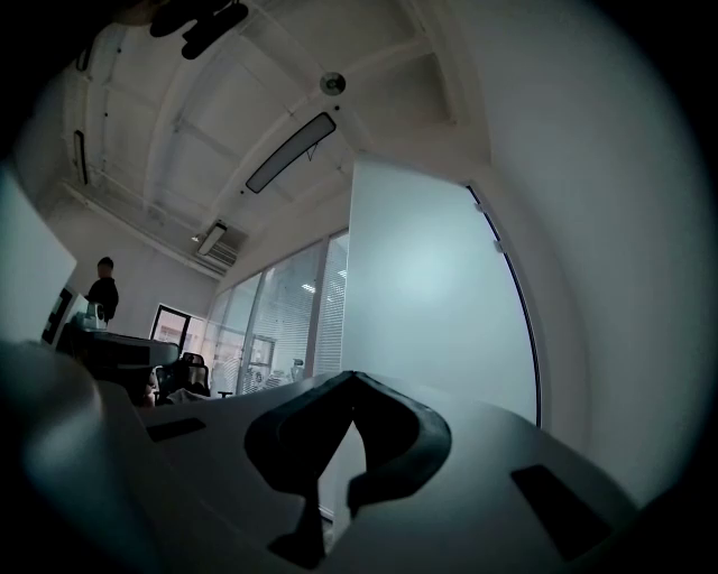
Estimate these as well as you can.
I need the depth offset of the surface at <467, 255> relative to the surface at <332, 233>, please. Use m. Approximately -0.96m
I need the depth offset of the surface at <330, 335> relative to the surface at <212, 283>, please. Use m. Approximately -2.34m
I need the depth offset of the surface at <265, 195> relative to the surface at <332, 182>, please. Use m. Approximately 0.36m
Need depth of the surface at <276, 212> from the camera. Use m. Approximately 2.90m
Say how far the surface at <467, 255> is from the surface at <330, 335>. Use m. Approximately 0.99m
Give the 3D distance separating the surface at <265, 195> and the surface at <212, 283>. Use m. Approximately 2.74m
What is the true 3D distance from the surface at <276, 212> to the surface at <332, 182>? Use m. Approximately 1.38m
